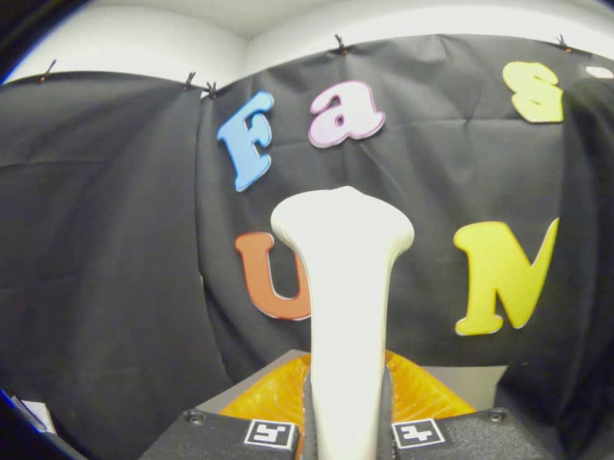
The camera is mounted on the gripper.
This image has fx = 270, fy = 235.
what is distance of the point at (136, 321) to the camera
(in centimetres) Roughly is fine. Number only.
60
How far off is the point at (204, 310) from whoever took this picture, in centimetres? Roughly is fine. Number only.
80
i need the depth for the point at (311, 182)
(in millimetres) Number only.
710
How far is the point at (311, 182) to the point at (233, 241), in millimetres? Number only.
320
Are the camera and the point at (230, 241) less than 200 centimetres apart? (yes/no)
yes
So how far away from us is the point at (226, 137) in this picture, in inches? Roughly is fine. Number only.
31
